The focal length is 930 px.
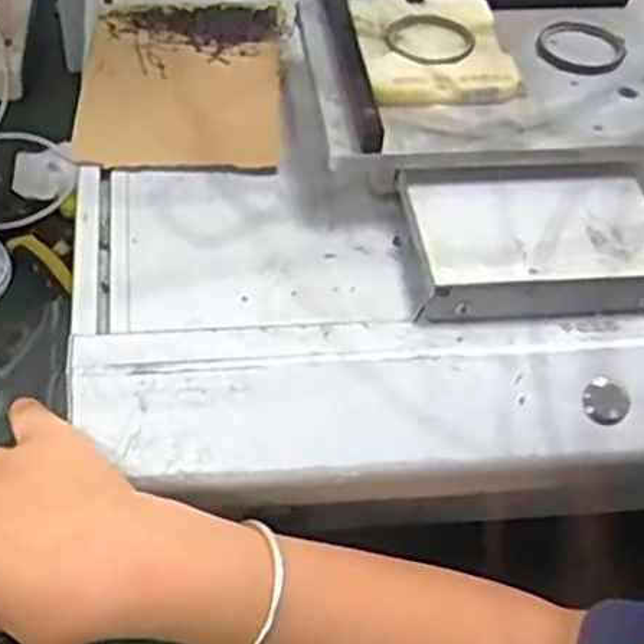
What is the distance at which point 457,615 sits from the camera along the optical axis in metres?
0.394

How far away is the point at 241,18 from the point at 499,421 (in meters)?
0.311

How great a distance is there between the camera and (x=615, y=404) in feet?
1.418

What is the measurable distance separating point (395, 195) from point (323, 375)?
12.5cm

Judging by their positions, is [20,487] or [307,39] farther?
[307,39]

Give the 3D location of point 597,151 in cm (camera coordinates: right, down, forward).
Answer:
(13.5, -8.3, 48.0)

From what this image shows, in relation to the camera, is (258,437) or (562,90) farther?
(562,90)

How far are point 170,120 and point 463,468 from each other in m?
0.261

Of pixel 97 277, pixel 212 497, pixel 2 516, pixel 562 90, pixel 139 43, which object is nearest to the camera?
pixel 2 516

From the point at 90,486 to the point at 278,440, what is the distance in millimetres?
87

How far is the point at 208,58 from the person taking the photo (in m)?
0.572

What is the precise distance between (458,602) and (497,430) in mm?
80

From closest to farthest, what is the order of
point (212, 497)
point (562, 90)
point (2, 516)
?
point (2, 516)
point (212, 497)
point (562, 90)

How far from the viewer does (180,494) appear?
40.5 cm

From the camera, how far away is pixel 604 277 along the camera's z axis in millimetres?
439

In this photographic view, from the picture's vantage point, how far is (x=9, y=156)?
731mm

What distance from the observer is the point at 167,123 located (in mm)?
536

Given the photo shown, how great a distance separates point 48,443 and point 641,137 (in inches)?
12.76

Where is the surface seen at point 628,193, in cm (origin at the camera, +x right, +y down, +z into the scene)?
(15.1, -6.2, 48.0)

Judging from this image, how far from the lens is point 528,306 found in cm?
44.2

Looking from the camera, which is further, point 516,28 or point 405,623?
point 516,28

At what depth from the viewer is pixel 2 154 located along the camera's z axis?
28.73 inches

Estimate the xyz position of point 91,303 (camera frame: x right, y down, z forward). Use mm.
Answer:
(-110, -9, 438)
